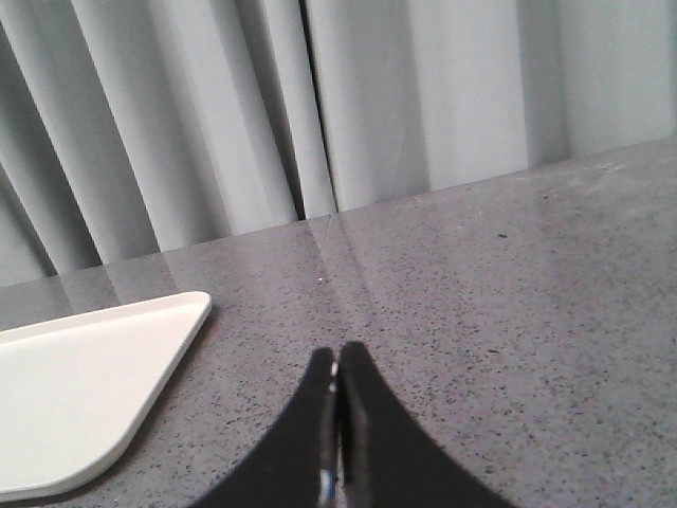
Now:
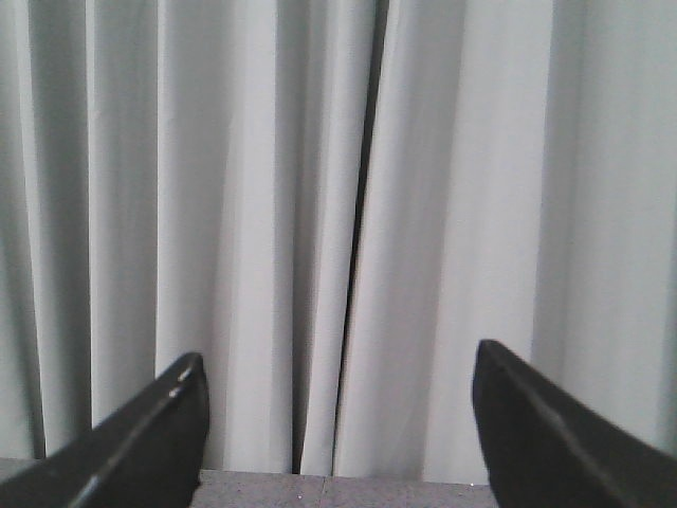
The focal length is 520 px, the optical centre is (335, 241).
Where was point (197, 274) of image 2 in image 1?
[132, 39]
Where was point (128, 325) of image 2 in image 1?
[85, 121]
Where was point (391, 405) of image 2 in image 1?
[381, 126]
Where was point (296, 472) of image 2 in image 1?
[302, 217]
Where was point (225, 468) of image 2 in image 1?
[233, 232]
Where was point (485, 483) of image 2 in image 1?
[493, 175]
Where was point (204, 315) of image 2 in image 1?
[158, 87]
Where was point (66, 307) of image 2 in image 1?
[15, 118]
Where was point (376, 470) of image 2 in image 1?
[381, 197]
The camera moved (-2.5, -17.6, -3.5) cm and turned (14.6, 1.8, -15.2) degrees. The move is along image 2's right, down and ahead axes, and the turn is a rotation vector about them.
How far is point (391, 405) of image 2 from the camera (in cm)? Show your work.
In image 1: (381, 126)
Lens distortion: small
With the camera's turn undone = (381, 126) rotated by (-14.6, -1.8, 15.2) degrees = (374, 272)
Disparity in y = 272 − 405 = -133 px
Pixels from centre = 272 − 241 = 31 px
Depth = (focal length × move down − pixels from centre × move ahead) ÷ disparity = (520 × (-17.6) − 31 × (-3.5)) ÷ (-133) = (-9152 − (-108.5)) ÷ (-133) = -9043.5 ÷ (-133) = 68.0 cm
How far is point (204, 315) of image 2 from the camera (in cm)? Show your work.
In image 1: (158, 87)
Lens distortion: small
With the camera's turn undone = (158, 87) rotated by (-14.6, -1.8, 15.2) degrees = (177, 181)
Disparity in y = 181 − 315 = -134 px
Pixels from centre = 181 − 241 = -60 px
Depth = (focal length × move down − pixels from centre × move ahead) ÷ disparity = (520 × (-17.6) − (-60) × (-3.5)) ÷ (-134) = (-9152 − 210) ÷ (-134) = -9362 ÷ (-134) = 69.9 cm
